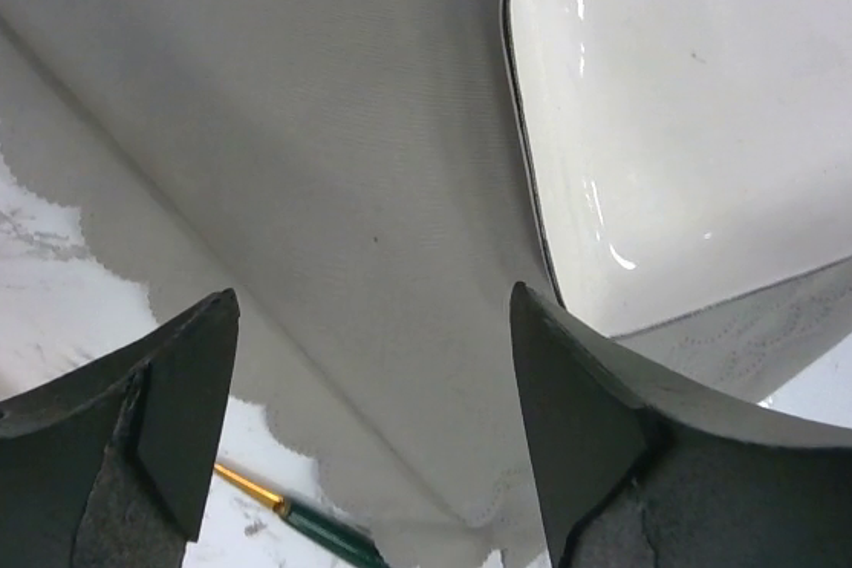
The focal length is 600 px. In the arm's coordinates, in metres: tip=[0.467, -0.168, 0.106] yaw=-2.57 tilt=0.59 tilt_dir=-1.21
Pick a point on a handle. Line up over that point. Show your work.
Handle: at (337, 538)
Going straight down, the gripper lands at: (343, 209)
Gap right in the image: about -0.006 m
Gap up in the image: about -0.161 m
Image right, in the arm's axes = (cos(yaw), sin(yaw)) = (cos(-2.57), sin(-2.57)) = (-0.841, -0.541)
Image up, in the arm's axes = (-sin(yaw), cos(yaw)) = (0.541, -0.841)
Move = gap right * image right + gap up * image up = -0.006 * (-0.841, -0.541) + (-0.161) * (0.541, -0.841) = (-0.082, 0.139) m
New position = tip + move = (0.467, -0.168) + (-0.082, 0.139) = (0.385, -0.029) m
Distance to move = sqrt((-0.082)^2 + 0.139^2) = 0.161 m
Already lined up (within 0.02 m)? 0.161 >= 0.02, so no
